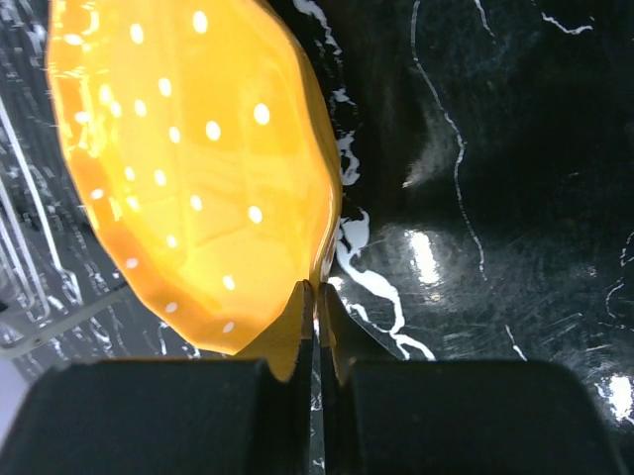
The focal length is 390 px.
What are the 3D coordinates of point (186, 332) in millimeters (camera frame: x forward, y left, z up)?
(220, 76, -51)

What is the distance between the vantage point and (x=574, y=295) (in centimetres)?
14.2

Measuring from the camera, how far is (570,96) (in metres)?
0.118

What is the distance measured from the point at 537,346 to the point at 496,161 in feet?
0.260

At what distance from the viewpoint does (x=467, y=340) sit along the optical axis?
17.4 centimetres

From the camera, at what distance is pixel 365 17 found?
0.138 m

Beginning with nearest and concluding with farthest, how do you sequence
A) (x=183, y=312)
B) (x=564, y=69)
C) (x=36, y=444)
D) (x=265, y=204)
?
(x=36, y=444)
(x=564, y=69)
(x=265, y=204)
(x=183, y=312)

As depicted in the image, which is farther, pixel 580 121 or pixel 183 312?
pixel 183 312

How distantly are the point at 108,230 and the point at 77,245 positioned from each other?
128 mm

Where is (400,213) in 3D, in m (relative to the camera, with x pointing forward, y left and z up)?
(0.164, -0.034, 0.012)

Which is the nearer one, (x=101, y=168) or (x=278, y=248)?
(x=278, y=248)

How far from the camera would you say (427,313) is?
0.178m

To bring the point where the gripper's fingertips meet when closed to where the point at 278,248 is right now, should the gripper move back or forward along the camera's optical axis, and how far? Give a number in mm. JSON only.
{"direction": "forward", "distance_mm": 31}

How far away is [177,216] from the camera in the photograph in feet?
0.699

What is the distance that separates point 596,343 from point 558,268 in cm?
3.4

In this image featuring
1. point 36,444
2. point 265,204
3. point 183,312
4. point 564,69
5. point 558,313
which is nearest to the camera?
point 36,444

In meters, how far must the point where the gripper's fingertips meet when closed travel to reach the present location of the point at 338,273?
0.048

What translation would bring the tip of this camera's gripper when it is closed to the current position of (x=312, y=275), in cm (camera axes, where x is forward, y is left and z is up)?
(-0.7, 0.1, 0.7)

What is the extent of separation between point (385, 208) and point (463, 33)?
70 mm

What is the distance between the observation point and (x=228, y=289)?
21.1cm

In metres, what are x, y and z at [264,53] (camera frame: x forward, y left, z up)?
(0.143, 0.021, 0.070)

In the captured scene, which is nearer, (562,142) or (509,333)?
(562,142)

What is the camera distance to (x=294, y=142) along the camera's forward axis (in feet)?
0.496

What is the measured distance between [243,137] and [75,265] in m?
0.272

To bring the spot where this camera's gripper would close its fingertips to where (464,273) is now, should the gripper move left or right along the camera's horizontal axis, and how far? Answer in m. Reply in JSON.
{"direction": "right", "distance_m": 0.061}

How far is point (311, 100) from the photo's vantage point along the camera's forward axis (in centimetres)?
13.9

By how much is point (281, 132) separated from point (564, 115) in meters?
0.098
